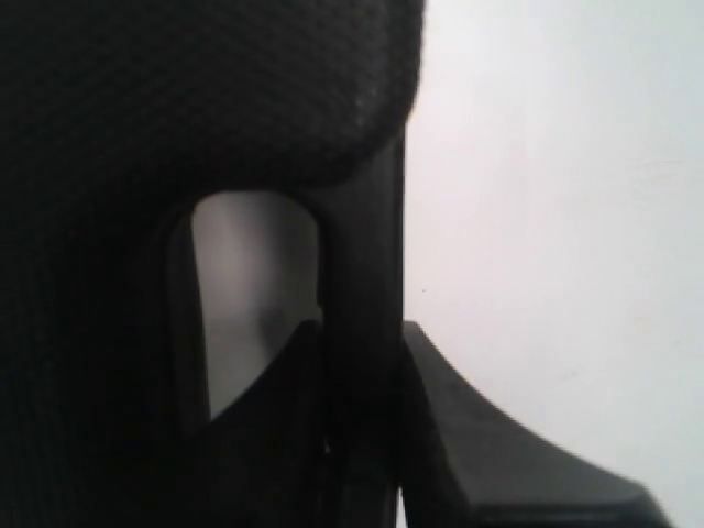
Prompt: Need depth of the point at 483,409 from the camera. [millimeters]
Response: Around 79 millimeters

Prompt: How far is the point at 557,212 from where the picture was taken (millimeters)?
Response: Around 144 millimeters

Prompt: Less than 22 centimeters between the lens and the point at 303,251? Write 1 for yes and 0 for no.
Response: 1

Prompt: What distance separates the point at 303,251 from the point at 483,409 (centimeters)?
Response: Around 6.6 centimeters

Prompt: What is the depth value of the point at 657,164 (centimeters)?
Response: Around 14.6 centimeters

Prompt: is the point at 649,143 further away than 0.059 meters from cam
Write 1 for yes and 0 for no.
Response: 1

